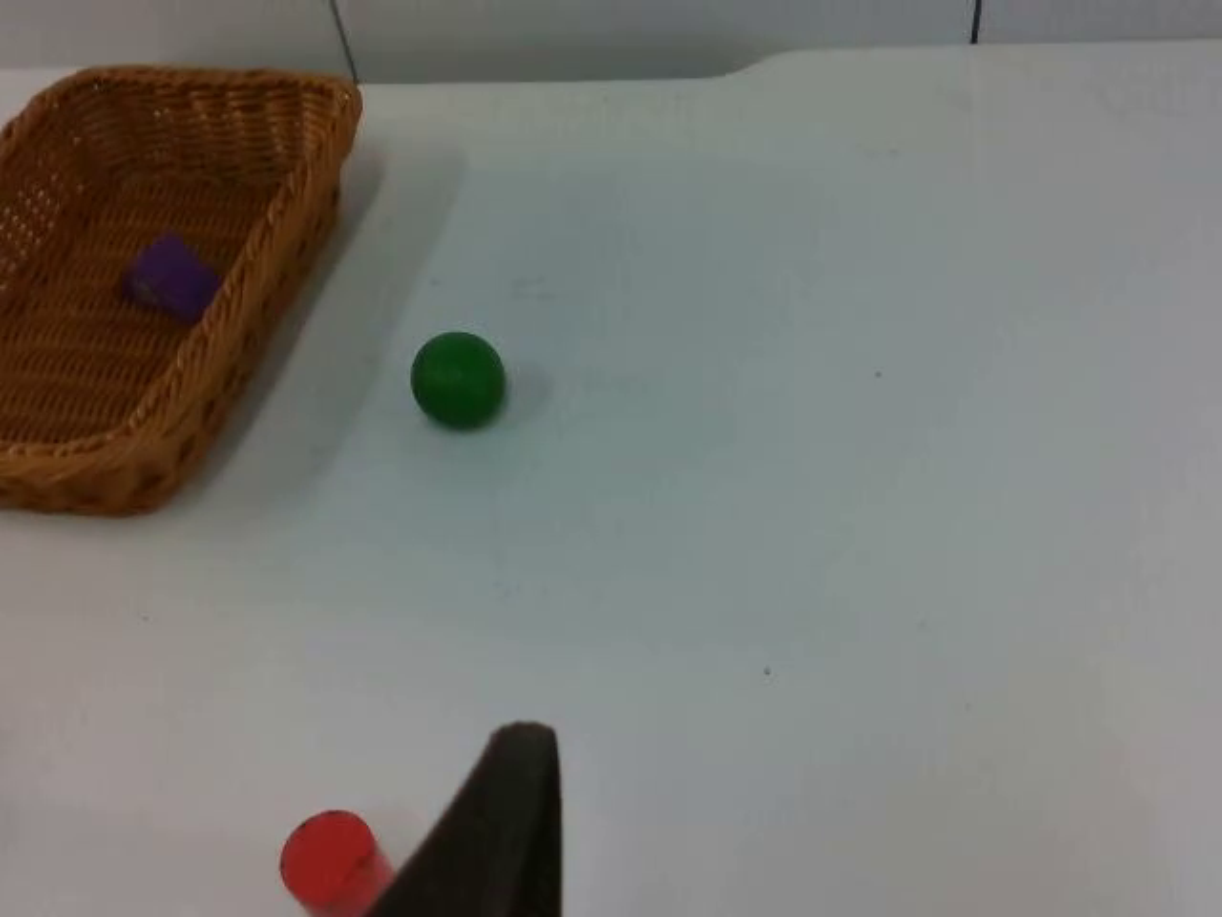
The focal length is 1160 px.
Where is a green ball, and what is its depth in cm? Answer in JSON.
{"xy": [459, 379], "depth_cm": 52.4}
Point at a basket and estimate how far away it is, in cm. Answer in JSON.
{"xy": [289, 232], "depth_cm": 57.6}
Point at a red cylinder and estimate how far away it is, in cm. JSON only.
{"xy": [331, 860], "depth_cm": 35.7}
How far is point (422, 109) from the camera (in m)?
0.733
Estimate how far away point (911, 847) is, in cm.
39.8
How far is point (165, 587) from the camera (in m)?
0.508
